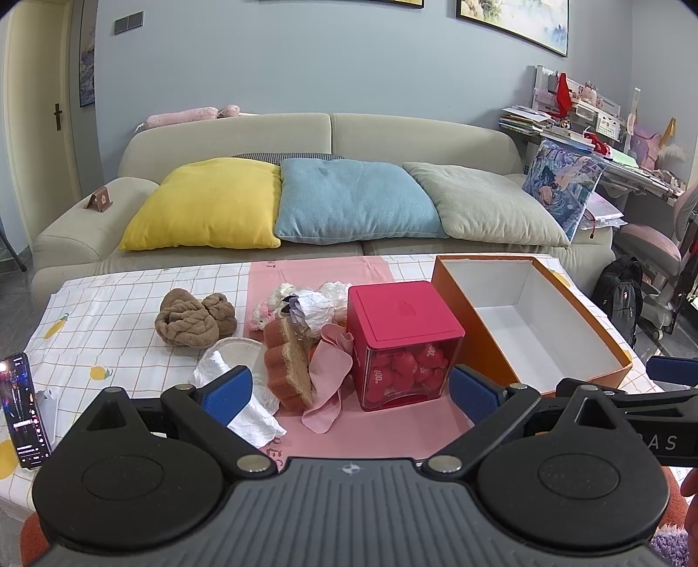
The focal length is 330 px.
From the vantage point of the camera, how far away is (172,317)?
0.441 metres

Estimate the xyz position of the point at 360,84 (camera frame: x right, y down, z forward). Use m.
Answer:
(0.041, -0.980, 1.312)

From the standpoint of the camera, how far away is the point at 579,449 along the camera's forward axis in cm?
5.4

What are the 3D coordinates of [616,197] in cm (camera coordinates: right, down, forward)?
(157.2, -55.9, 138.8)

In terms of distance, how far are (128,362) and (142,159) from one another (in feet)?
3.781

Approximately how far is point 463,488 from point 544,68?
2.081m

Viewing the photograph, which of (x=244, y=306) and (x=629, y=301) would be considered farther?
(x=629, y=301)

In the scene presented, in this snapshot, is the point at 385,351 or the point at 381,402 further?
the point at 381,402

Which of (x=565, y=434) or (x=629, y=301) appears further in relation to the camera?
(x=629, y=301)

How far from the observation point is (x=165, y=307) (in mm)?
455

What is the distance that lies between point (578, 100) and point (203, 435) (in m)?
2.061

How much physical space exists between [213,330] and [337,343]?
186 mm

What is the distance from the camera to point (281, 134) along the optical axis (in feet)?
4.057

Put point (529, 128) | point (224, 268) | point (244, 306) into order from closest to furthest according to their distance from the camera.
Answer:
point (244, 306) → point (224, 268) → point (529, 128)

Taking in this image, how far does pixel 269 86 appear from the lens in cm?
125.4

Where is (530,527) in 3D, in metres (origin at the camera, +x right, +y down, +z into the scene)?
(0.030, 0.039, 0.037)

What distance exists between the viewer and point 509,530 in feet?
0.128

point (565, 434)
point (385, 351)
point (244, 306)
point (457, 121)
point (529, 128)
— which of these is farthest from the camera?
point (457, 121)

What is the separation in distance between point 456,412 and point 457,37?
1712mm

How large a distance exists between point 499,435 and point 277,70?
1.602m

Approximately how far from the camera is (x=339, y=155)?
1.289 metres

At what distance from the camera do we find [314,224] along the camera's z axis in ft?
2.391

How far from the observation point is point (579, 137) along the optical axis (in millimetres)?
1031
